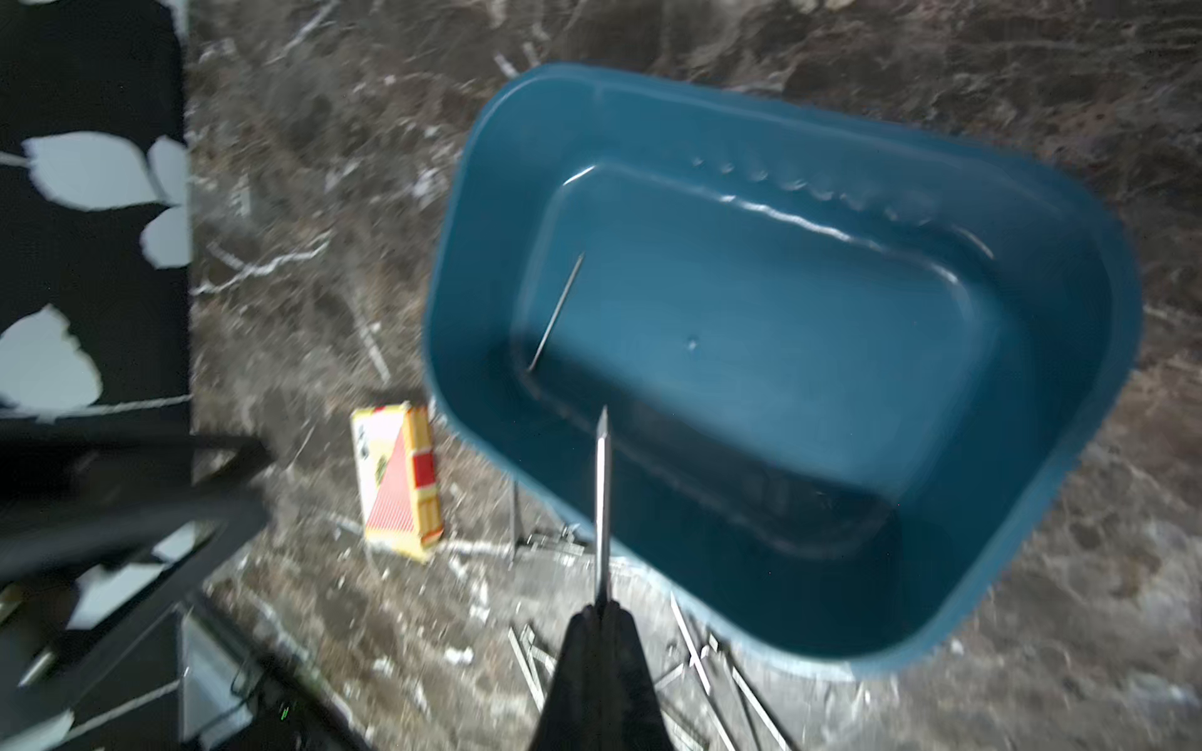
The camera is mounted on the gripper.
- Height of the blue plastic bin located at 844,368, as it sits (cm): 6.7
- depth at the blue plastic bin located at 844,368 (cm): 18.9
